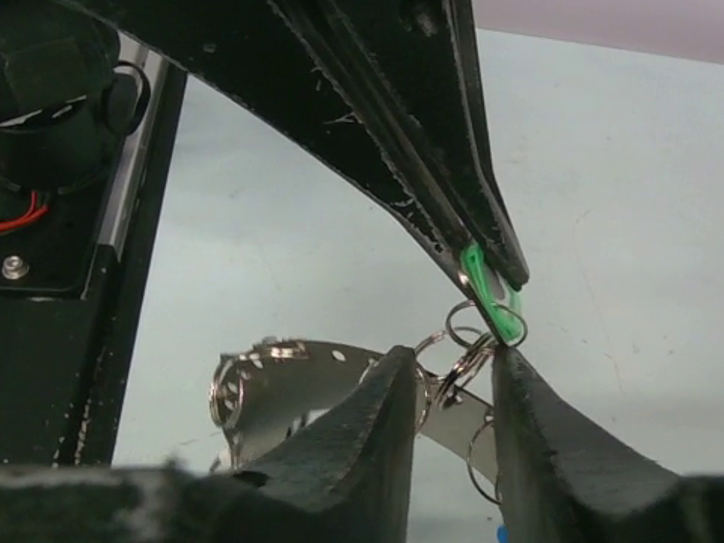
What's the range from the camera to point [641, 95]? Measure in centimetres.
61.2 cm

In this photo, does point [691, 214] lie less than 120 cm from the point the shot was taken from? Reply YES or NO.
YES

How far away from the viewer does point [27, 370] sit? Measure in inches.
15.2 in

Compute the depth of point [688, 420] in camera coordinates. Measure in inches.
16.0 in

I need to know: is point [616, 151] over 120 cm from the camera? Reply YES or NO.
NO

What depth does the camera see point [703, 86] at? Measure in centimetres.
63.5 cm

